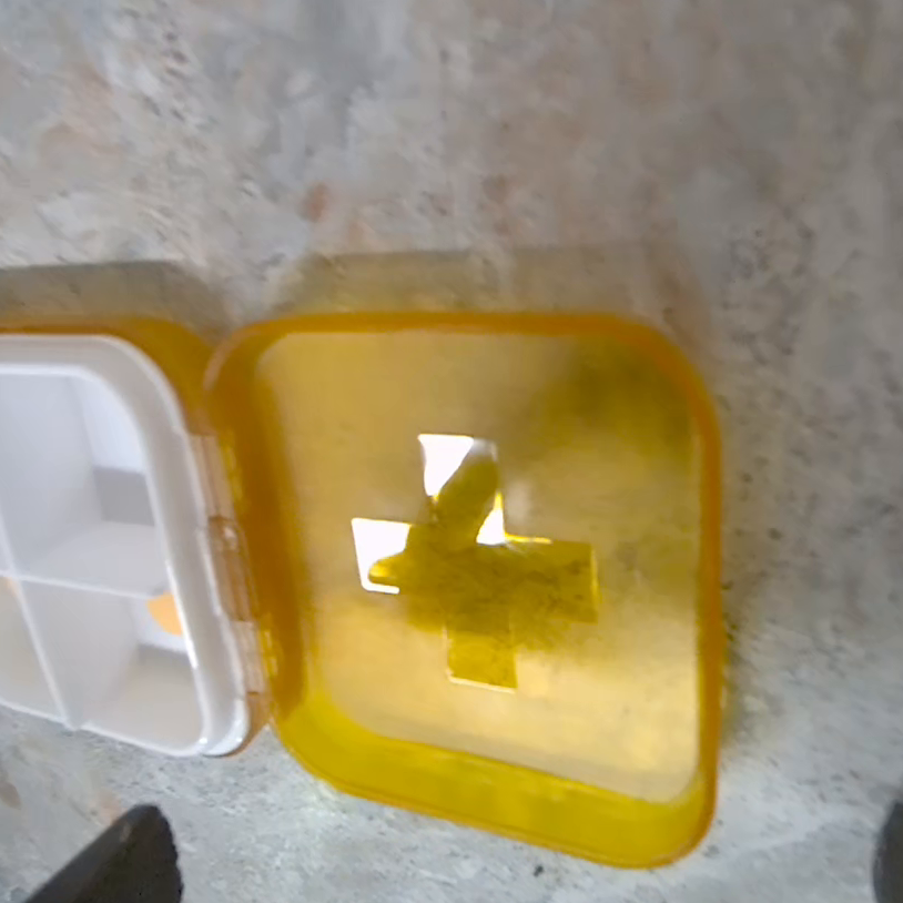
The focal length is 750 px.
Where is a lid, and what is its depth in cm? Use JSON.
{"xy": [474, 472], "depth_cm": 10.6}
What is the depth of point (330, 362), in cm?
11.0
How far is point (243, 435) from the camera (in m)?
0.116
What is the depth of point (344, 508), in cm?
11.8
